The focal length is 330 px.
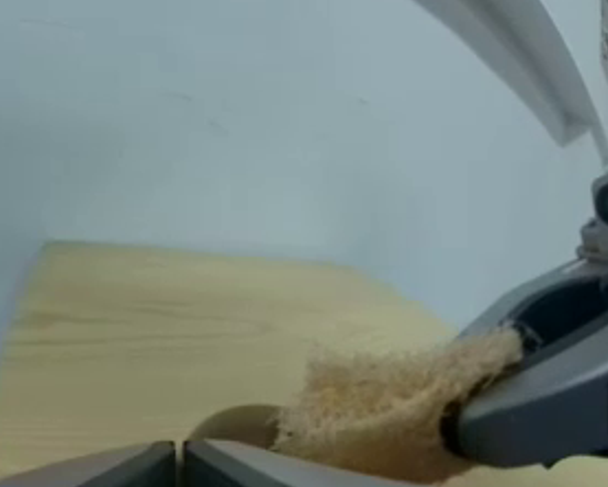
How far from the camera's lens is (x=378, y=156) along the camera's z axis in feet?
2.391

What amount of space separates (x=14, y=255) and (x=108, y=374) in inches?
12.18

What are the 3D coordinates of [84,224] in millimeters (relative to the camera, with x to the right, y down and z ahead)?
(-306, -32, 401)

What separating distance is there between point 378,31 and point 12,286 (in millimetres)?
795

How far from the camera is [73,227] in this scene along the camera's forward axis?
1.284ft

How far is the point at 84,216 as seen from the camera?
397 millimetres

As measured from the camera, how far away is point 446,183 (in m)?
0.927

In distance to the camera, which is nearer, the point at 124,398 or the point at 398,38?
the point at 124,398

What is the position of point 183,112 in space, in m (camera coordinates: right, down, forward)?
(-0.162, -0.194, 0.446)

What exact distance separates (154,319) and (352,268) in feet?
1.649

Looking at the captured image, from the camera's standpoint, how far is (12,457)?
10.6cm

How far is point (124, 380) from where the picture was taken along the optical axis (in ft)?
0.659

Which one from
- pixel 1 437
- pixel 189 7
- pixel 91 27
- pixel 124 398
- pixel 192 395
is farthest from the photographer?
pixel 189 7

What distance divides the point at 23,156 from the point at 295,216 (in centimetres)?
46.9

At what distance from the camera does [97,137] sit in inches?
14.87

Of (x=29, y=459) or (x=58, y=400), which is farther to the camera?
(x=58, y=400)

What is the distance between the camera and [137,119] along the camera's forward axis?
1.330 feet
